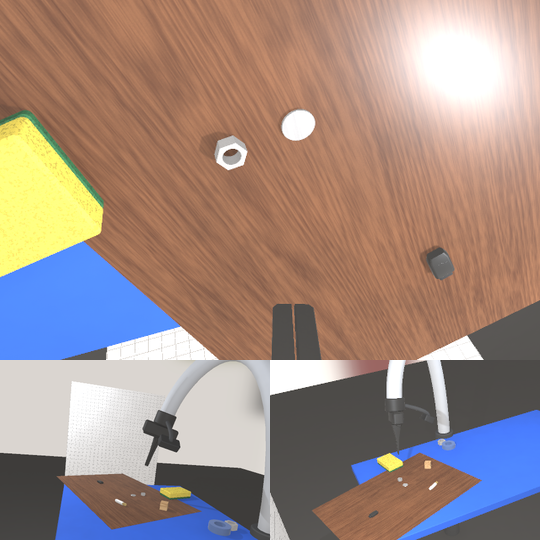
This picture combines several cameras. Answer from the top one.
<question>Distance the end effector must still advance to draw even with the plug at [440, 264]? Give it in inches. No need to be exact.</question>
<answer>6 inches</answer>
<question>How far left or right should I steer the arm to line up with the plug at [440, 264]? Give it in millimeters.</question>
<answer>right: 129 millimeters</answer>
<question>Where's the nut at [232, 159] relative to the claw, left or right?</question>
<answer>left</answer>
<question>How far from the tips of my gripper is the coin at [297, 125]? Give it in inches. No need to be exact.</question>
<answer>5 inches</answer>
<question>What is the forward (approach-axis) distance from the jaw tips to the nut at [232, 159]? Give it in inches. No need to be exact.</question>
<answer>4 inches</answer>
